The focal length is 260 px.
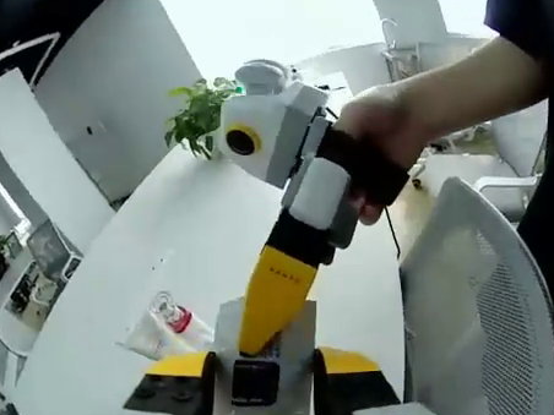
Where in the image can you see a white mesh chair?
(478, 320)

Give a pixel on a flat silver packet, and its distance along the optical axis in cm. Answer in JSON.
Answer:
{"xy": [294, 354], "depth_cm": 10.7}

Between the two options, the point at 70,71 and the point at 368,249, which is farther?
the point at 70,71

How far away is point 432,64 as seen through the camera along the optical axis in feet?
4.749

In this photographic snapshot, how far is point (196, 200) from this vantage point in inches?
34.08

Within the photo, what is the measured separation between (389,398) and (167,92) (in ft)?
9.477

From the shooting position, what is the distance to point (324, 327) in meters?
0.372

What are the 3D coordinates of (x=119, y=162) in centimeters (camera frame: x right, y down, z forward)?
(-208.1, -66.2, 297.3)

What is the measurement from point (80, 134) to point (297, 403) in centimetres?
391.4

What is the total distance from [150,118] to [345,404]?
3082 mm

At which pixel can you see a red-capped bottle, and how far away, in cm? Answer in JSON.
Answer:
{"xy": [178, 321], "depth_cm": 31.3}

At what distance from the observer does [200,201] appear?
33.35 inches

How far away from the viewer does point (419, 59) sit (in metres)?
1.489

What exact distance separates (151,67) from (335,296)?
9.138 ft

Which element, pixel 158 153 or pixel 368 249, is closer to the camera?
pixel 368 249

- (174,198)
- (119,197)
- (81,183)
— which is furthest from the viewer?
(119,197)

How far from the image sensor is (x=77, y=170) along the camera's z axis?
7.465 feet

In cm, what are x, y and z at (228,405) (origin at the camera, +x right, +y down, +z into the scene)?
(-2.0, 9.2, 9.3)

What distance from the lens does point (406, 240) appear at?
1307 millimetres

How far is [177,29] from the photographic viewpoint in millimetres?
1942

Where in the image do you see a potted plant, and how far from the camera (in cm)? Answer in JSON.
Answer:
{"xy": [202, 118], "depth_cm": 94.5}

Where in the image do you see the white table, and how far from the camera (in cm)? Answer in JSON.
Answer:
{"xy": [221, 222], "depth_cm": 70.1}
